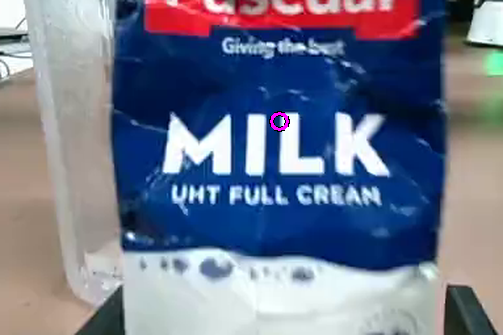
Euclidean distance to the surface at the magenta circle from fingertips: 8.4 centimetres
